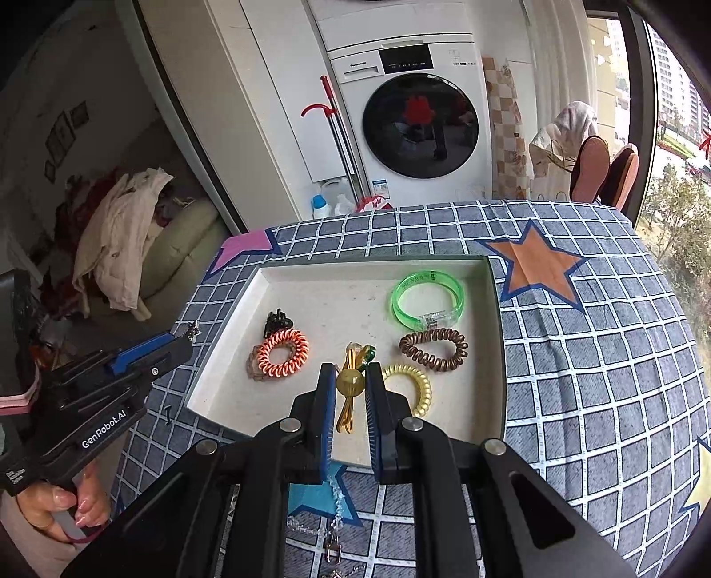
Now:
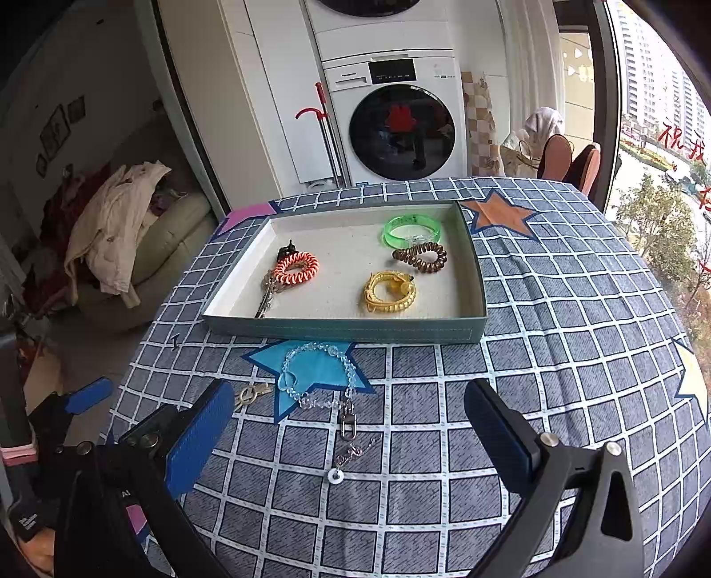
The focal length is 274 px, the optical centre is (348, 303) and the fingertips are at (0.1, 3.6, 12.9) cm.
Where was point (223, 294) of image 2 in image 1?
[205, 381]
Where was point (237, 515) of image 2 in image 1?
out of view
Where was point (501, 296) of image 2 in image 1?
[527, 408]
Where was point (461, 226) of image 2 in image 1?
[491, 297]
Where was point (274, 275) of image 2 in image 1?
[258, 360]
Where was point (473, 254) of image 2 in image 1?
[501, 346]
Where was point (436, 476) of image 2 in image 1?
out of view
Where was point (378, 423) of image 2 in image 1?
[363, 554]
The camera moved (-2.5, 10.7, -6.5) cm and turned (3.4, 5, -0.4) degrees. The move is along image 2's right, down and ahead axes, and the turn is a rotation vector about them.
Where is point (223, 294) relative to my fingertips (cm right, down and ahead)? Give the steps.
Same point in image 1: (205, 381)
Lens distortion: too large to triangulate
Estimated depth ~ 31.3 cm
Right of the camera ~ -15.4 cm
Down from the camera ~ -1.2 cm
Offset = (right, down, depth) - fingertips = (-15.4, -1.2, 31.3) - (0.1, 3.6, 12.9) = (-15.5, -4.8, 18.4) cm
Would the fingertips close on that exact spot? no
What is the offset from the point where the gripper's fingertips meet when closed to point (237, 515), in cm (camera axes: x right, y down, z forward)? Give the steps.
Same point in image 1: out of view, so can't triangulate
Estimated depth ~ 15.4 cm
Right of the camera ~ -8.7 cm
Down from the camera ~ 16.8 cm
Offset = (right, down, depth) - fingertips = (-8.7, 16.8, 15.4) - (0.1, 3.6, 12.9) = (-8.8, 13.2, 2.5) cm
Would the fingertips close on that exact spot? no
